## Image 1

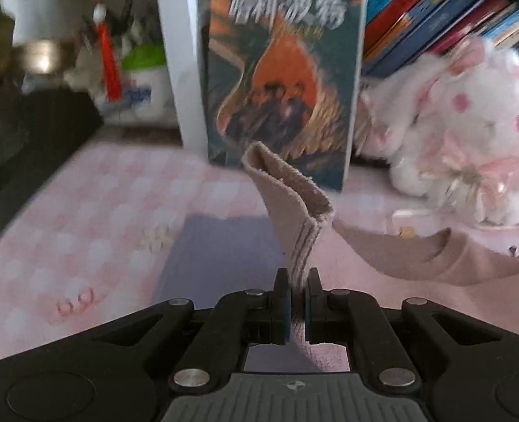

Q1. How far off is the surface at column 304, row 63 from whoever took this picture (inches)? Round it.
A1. 12

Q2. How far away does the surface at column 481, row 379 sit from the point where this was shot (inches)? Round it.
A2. 2

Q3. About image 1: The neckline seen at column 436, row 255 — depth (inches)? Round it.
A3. 11

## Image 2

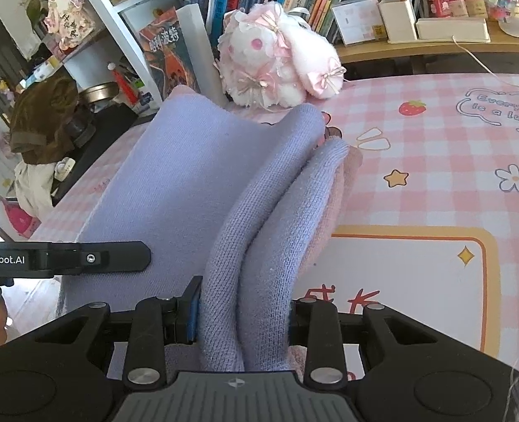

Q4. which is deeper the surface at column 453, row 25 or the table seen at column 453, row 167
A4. surface at column 453, row 25

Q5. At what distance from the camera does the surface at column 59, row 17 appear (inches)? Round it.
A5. 22

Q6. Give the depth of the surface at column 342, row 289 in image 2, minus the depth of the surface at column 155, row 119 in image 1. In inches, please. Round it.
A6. -11

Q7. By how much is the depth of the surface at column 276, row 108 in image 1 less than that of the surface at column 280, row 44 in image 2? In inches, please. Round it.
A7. 3

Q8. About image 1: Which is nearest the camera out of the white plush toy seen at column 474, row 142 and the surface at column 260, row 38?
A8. white plush toy seen at column 474, row 142

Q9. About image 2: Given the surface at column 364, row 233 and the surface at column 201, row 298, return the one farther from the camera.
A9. surface at column 364, row 233

